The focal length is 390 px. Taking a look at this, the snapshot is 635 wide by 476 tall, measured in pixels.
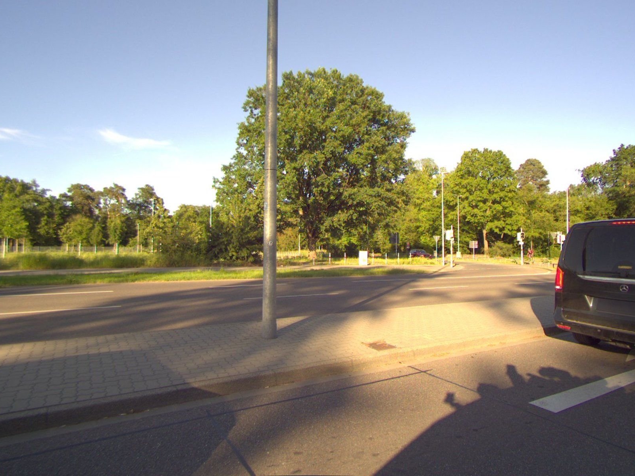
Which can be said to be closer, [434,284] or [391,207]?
[434,284]

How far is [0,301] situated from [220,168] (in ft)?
126

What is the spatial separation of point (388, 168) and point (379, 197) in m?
3.46

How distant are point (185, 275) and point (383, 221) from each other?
29.7 meters

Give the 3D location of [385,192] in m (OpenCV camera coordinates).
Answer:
(6.54, -4.28, 37.95)

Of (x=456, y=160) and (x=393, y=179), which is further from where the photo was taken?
(x=456, y=160)

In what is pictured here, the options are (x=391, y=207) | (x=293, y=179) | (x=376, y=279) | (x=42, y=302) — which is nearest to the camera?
(x=42, y=302)

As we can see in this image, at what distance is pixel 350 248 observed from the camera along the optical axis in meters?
53.8

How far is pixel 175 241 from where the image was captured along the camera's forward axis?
26.0m

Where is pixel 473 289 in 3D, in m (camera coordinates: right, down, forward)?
(5.00, 1.59, 12.64)

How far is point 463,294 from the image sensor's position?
444 inches

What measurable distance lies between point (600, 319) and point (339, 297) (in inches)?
234

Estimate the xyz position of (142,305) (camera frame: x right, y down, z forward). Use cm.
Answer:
(-388, 143, 859)

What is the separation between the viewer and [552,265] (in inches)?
229

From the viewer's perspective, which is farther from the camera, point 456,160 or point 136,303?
point 456,160

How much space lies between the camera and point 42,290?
10.8 meters

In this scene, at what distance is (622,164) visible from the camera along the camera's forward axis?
69.8 meters

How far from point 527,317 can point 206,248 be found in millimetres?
22229

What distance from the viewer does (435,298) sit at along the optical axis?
1027cm

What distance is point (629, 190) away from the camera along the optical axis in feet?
255

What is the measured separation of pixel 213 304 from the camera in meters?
8.77

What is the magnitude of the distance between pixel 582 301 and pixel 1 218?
146 ft

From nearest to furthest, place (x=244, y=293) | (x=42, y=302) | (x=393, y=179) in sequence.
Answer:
(x=42, y=302)
(x=244, y=293)
(x=393, y=179)
